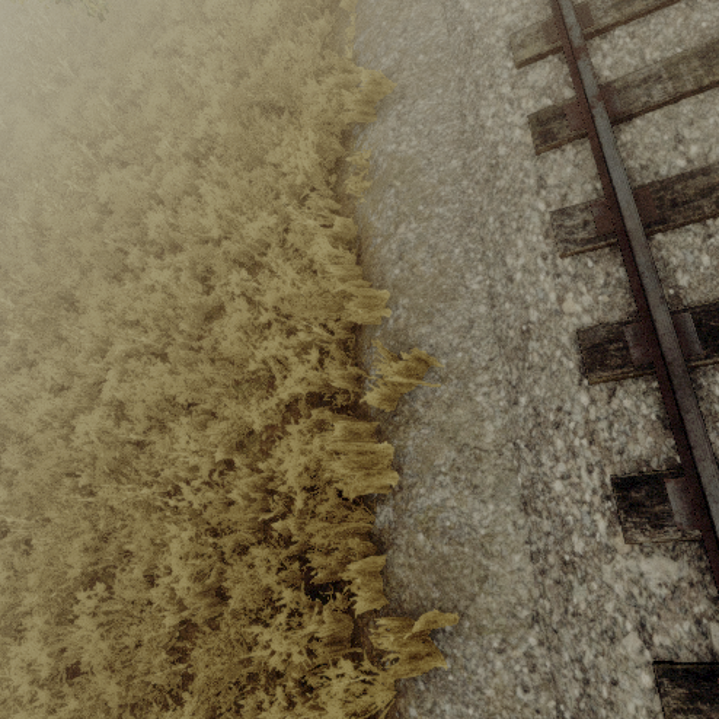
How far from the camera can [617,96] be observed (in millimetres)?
3821

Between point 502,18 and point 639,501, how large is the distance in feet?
15.3

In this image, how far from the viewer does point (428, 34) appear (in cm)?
539

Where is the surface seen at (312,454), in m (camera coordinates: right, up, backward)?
(-0.42, -0.87, -4.15)

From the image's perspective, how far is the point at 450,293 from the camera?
408cm

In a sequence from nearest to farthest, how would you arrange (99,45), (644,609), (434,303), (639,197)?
(644,609), (639,197), (434,303), (99,45)

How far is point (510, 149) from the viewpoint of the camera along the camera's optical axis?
418 cm

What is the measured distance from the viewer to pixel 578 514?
2.92 m

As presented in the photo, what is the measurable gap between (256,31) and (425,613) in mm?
7781

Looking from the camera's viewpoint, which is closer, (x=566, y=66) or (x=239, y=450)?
(x=566, y=66)

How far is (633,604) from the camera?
261 cm

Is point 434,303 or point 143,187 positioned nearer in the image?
point 434,303

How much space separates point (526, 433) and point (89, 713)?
16.5 feet

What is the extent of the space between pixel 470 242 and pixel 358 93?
7.85ft

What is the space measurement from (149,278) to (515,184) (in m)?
4.86

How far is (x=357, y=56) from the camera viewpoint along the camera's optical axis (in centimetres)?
609

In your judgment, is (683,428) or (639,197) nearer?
(683,428)

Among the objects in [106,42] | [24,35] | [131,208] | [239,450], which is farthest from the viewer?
[24,35]

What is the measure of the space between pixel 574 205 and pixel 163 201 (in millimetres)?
6257

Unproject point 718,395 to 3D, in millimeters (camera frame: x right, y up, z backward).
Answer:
(2215, -230, -2825)

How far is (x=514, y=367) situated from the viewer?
3548mm

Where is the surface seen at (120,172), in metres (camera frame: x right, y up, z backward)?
(-3.91, 3.02, -7.91)

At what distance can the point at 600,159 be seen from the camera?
3.67 meters
